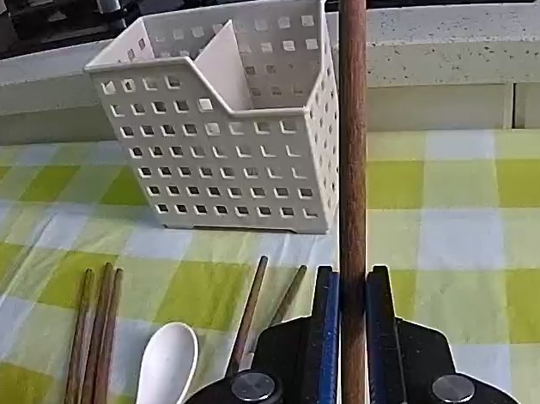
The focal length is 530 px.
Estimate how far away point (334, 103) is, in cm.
37.8
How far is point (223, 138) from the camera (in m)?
0.331
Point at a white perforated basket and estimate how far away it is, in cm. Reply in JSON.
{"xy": [219, 138], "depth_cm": 33.2}
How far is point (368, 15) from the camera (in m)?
0.440
